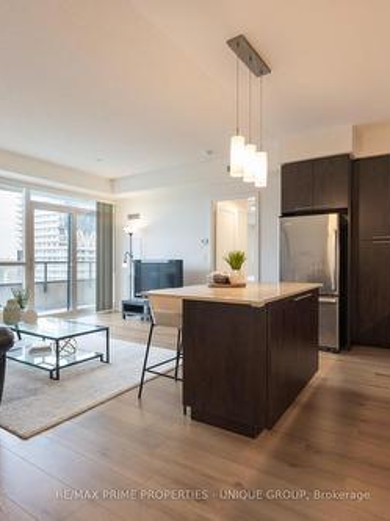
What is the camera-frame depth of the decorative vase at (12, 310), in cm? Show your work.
Opposite edges: (12, 298), (12, 325)
True span across the line of sight ~ 29.3 cm
Span in the image = 325 - 298 = 27 px
Focal length ~ 330 px
Distance from the camera = focal length * true span / span in the image = 330 * 29.3 / 27 = 358.1 cm
